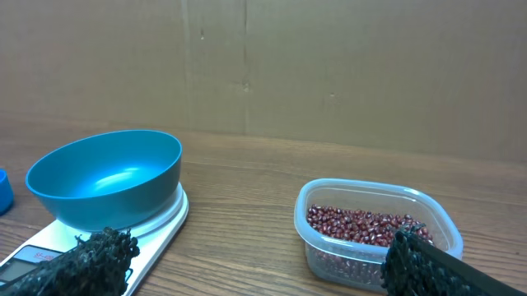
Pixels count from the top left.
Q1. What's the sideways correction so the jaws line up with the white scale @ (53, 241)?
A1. Roughly 24.0 cm to the left for the white scale @ (53, 241).

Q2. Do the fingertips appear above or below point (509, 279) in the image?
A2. The fingertips appear above point (509, 279) in the image.

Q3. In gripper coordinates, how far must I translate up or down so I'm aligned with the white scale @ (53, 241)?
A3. The TCP, moving up or down in the end effector's frame to center on the white scale @ (53, 241), needs to go 15.6 cm down.

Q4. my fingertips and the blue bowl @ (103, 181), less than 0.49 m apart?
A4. yep

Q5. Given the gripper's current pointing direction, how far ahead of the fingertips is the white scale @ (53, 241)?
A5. Approx. 15.9 cm.

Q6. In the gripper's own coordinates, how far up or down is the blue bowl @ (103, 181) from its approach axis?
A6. The up/down offset of the blue bowl @ (103, 181) from the tool axis, in the tool frame, is 13.0 cm down.

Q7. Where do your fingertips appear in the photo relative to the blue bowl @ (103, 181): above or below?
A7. The fingertips appear below the blue bowl @ (103, 181) in the photo.

